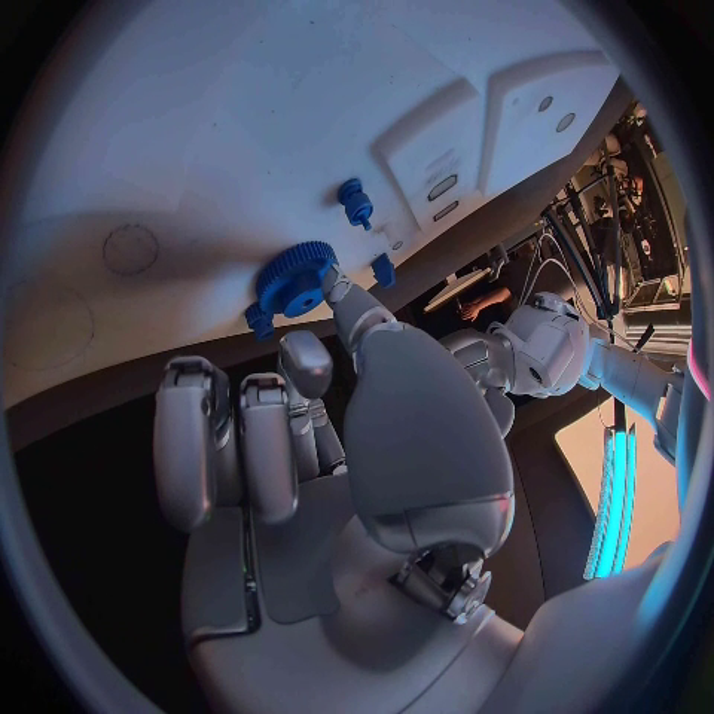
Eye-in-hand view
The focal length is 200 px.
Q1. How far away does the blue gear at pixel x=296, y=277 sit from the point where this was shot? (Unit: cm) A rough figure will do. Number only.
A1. 12

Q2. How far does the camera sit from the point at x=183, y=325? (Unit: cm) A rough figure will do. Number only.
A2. 10

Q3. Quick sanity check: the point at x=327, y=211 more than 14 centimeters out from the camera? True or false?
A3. false

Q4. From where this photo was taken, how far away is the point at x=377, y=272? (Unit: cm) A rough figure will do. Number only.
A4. 19

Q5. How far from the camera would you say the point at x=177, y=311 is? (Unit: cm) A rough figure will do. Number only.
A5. 9

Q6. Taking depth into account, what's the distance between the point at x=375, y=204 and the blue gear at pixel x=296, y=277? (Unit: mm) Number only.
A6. 61

